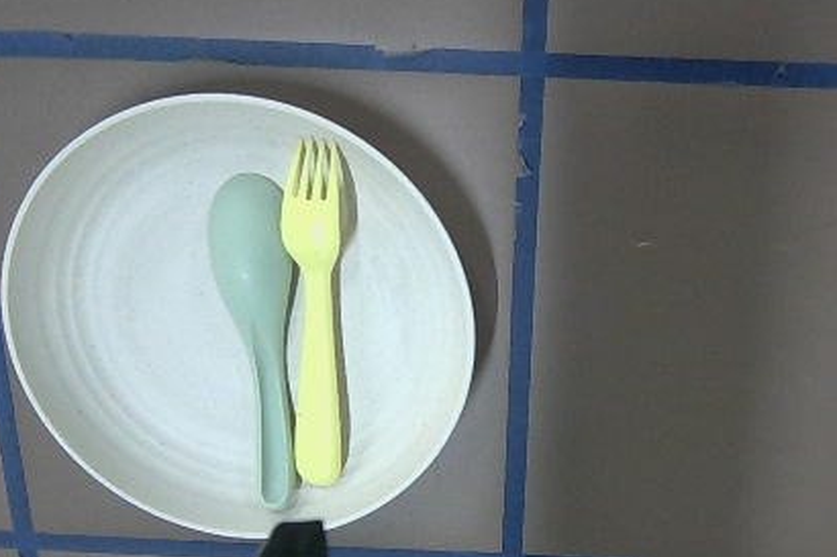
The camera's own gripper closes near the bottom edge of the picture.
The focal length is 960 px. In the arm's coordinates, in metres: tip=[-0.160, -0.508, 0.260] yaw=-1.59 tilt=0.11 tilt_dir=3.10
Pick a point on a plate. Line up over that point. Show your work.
Plate: at (111, 376)
Where the gripper would land: (584, 212)
Error right in the image ≈ -0.211 m
Error up in the image ≈ -0.070 m
Image right, in the arm's axes = (cos(yaw), sin(yaw)) = (cos(-1.59), sin(-1.59)) = (-0.019, -1.000)
Image up, in the arm's axes = (-sin(yaw), cos(yaw)) = (1.000, -0.019)
Move = error right · image right + error up · image up = -0.211 · (-0.019, -1.000) + (-0.070) · (1.000, -0.019) = (-0.066, 0.212) m
New position = tip + move = (-0.160, -0.508) + (-0.066, 0.212) = (-0.226, -0.296) m
Distance to move = √((-0.066)² + 0.212²) = 0.222 m
Lined up before the move (within 0.02 m)? 0.222 ≥ 0.02, so no
